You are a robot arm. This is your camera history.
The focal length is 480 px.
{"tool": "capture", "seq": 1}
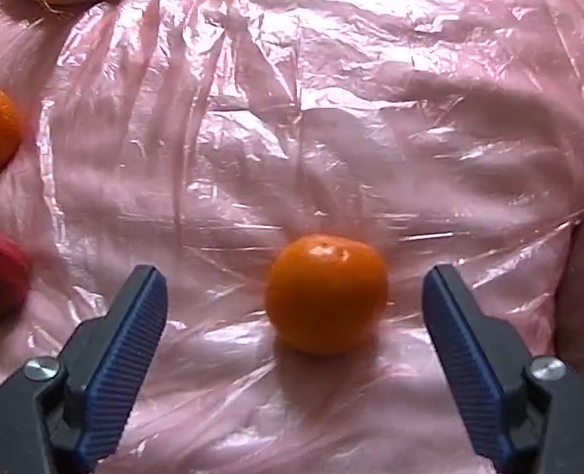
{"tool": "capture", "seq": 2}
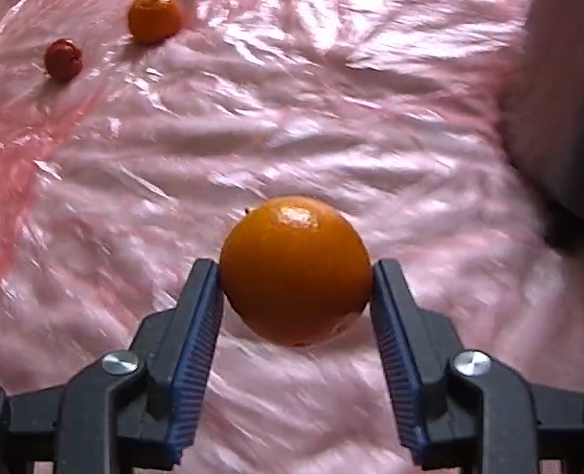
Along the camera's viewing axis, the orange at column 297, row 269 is 10.8 centimetres out.
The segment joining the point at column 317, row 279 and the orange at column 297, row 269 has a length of 0.5 centimetres.
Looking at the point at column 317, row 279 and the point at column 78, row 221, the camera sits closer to the point at column 317, row 279.
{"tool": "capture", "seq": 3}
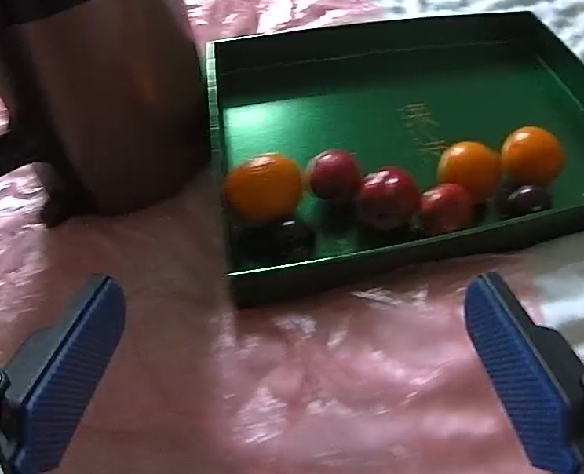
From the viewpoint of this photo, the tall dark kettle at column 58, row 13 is 19.6 centimetres away.
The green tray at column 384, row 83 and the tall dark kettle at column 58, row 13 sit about 25.7 centimetres from each other.
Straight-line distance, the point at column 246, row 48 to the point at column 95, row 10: 18.2 centimetres.
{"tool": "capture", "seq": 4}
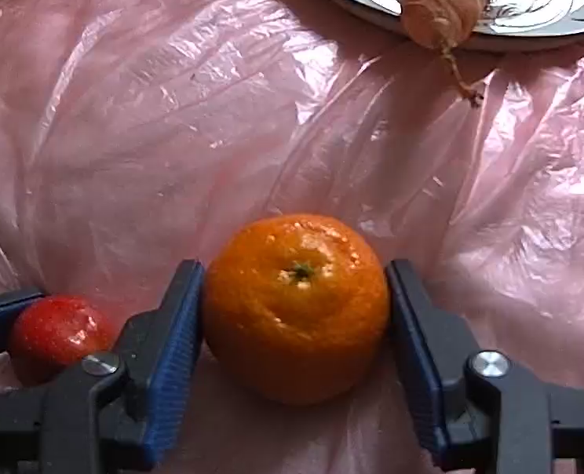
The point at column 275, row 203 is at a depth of 13.4 centimetres.
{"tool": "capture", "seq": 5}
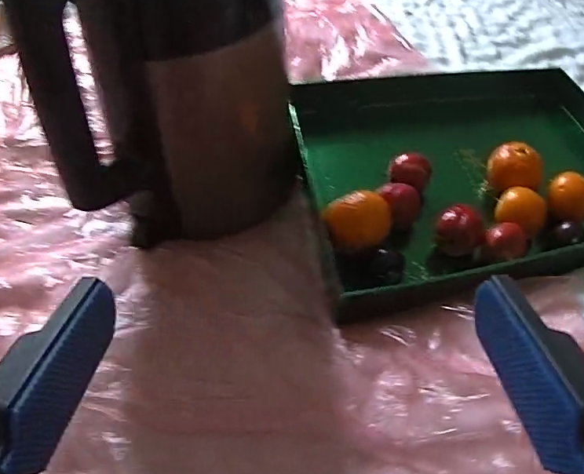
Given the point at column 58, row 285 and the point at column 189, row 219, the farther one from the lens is the point at column 189, row 219.
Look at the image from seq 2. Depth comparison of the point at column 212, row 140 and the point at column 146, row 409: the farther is the point at column 212, row 140.
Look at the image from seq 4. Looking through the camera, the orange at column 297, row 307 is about 9.7 centimetres away.
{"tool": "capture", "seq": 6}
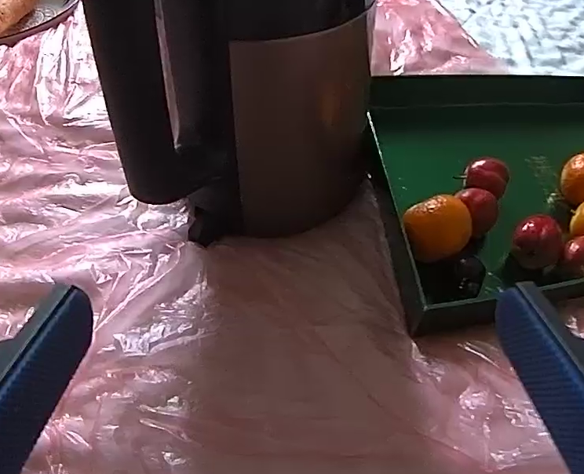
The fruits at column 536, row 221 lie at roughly 28.8 centimetres from the camera.
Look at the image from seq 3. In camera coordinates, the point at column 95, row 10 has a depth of 20.6 centimetres.
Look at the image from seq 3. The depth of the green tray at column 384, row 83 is 36.8 centimetres.
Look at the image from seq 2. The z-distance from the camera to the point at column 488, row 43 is 28.1 centimetres.
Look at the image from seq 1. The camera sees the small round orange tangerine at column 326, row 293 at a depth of 13.8 centimetres.
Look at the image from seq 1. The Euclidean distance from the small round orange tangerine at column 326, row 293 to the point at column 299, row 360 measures 2.6 centimetres.
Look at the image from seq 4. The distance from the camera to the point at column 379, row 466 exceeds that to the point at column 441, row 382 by 2.3 centimetres.
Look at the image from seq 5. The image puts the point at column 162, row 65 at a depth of 23.8 centimetres.
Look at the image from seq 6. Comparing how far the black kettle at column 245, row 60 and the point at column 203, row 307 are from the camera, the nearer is the black kettle at column 245, row 60.
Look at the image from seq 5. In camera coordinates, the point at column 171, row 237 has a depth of 34.0 centimetres.
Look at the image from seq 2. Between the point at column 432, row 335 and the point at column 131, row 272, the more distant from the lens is the point at column 131, row 272.
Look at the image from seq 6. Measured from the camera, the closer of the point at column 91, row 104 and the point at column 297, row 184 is the point at column 297, row 184.
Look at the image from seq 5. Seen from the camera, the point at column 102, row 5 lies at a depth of 20.6 centimetres.
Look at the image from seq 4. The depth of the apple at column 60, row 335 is 10.8 centimetres.
